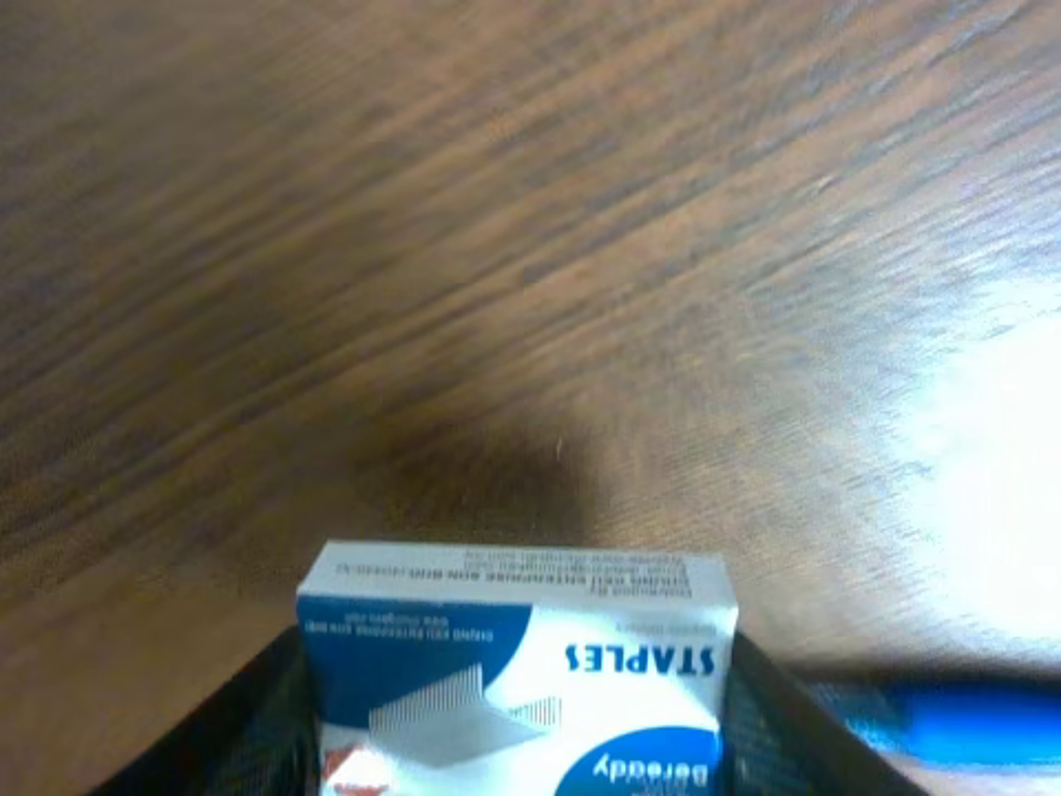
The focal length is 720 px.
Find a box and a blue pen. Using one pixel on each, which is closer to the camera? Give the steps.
Box: at (520, 664), depth ≈ 8.1 cm
Blue pen: at (953, 721), depth ≈ 11.3 cm
Compare the depths: 8.1 < 11.3
Closer: box
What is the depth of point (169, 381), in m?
0.105
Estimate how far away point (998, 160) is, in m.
0.091
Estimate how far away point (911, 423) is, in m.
0.103
